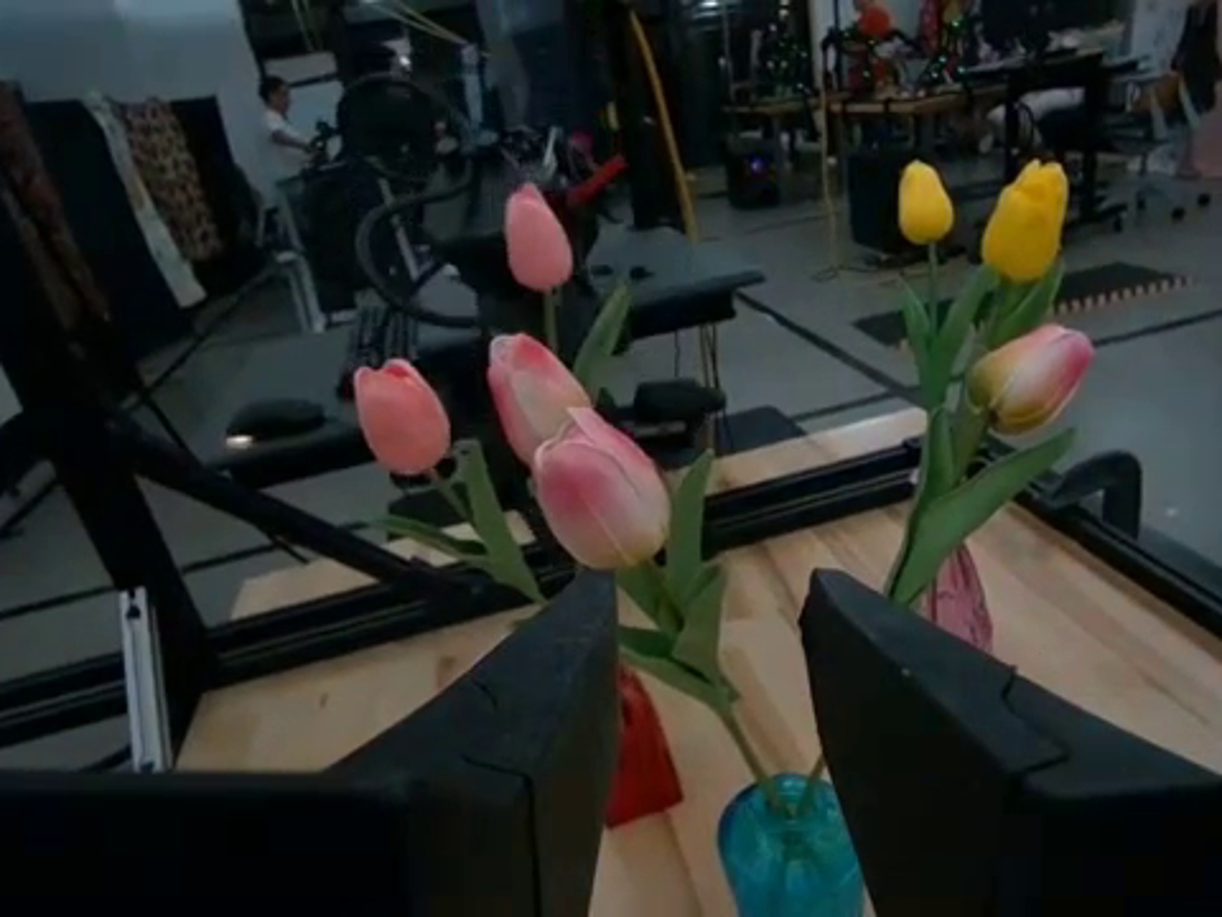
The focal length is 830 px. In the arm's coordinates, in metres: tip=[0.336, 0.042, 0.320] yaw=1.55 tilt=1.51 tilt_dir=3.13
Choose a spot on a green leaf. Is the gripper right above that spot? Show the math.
Green leaf: at (953, 518)
Where the gripper would land: below the picture
Offset right in the picture ~ 0.088 m
Offset up in the picture ~ 0.182 m
Picture right, in the arm's axes = (cos(yaw), sin(yaw)) = (cos(1.55), sin(1.55)) = (0.021, 1.000)
Picture up, in the arm's axes = (-sin(yaw), cos(yaw)) = (-1.000, 0.021)
Move = offset right * picture right + offset up * picture up = 0.088 * (0.021, 1.000) + 0.182 * (-1.000, 0.021) = (-0.180, 0.092) m
Target = tip + move = (0.336, 0.042) + (-0.180, 0.092) = (0.156, 0.134) m
Distance to move = sqrt((-0.180)**2 + 0.092**2) = 0.202 m
Lined up (within 0.02 m)? 0.202 >= 0.02, so no
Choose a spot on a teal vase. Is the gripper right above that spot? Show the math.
Teal vase: at (782, 852)
Where the gripper would land: below the picture
Offset right in the picture ~ 0.004 m
Offset up in the picture ~ 0.166 m
Picture right, in the arm's axes = (cos(yaw), sin(yaw)) = (cos(1.55), sin(1.55)) = (0.021, 1.000)
Picture up, in the arm's axes = (-sin(yaw), cos(yaw)) = (-1.000, 0.021)
Move = offset right * picture right + offset up * picture up = 0.004 * (0.021, 1.000) + 0.166 * (-1.000, 0.021) = (-0.166, 0.007) m
Target = tip + move = (0.336, 0.042) + (-0.166, 0.007) = (0.170, 0.049) m
Distance to move = sqrt((-0.166)**2 + 0.007**2) = 0.166 m
Lined up (within 0.02 m)? 0.166 >= 0.02, so no
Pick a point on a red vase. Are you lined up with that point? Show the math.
Red vase: at (647, 793)
Where the gripper would land: below the picture
Offset right in the picture ~ -0.069 m
Offset up in the picture ~ 0.273 m
Picture right, in the arm's axes = (cos(yaw), sin(yaw)) = (cos(1.55), sin(1.55)) = (0.021, 1.000)
Picture up, in the arm's axes = (-sin(yaw), cos(yaw)) = (-1.000, 0.021)
Move = offset right * picture right + offset up * picture up = -0.069 * (0.021, 1.000) + 0.273 * (-1.000, 0.021) = (-0.274, -0.063) m
Target = tip + move = (0.336, 0.042) + (-0.274, -0.063) = (0.062, -0.021) m
Distance to move = sqrt((-0.274)**2 + (-0.063)**2) = 0.281 m
Lined up (within 0.02 m)? 0.281 >= 0.02, so no
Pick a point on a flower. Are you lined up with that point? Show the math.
Flower: at (602, 492)
Where the gripper would land: below the picture
Offset right in the picture ~ -0.026 m
Offset up in the picture ~ 0.094 m
Picture right, in the arm's axes = (cos(yaw), sin(yaw)) = (cos(1.55), sin(1.55)) = (0.021, 1.000)
Picture up, in the arm's axes = (-sin(yaw), cos(yaw)) = (-1.000, 0.021)
Move = offset right * picture right + offset up * picture up = -0.026 * (0.021, 1.000) + 0.094 * (-1.000, 0.021) = (-0.095, -0.024) m
Target = tip + move = (0.336, 0.042) + (-0.095, -0.024) = (0.241, 0.018) m
Distance to move = sqrt((-0.095)**2 + (-0.024)**2) = 0.098 m
Lined up (within 0.02 m)? 0.098 >= 0.02, so no
